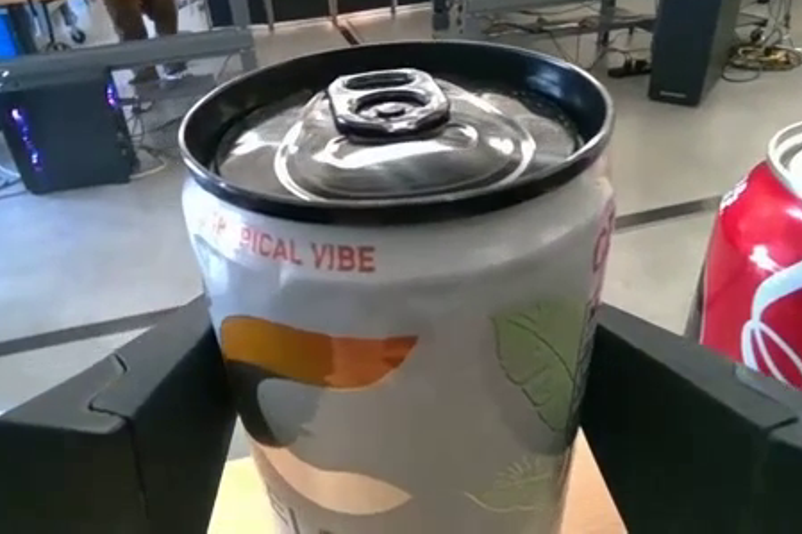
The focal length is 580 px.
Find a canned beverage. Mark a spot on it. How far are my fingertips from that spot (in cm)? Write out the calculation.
Where the fingertips would meet: pixel (417, 310), depth ≈ 10.9 cm
Canned beverage: pixel (470, 259), depth ≈ 6.3 cm
Ahead = object depth − fingertip depth = 6.3 − 10.9 = -4.6 cm
Right of the fingertips ≈ 0.1 cm
Down from the fingertips ≈ -1.3 cm
Straight-line distance = √(ahead² + right² + down²) = √((-4.6)² + 0.1² + (-1.3)²) = 4.8 cm
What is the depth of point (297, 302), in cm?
6.7
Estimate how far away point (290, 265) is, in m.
0.066
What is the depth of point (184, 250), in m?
2.146
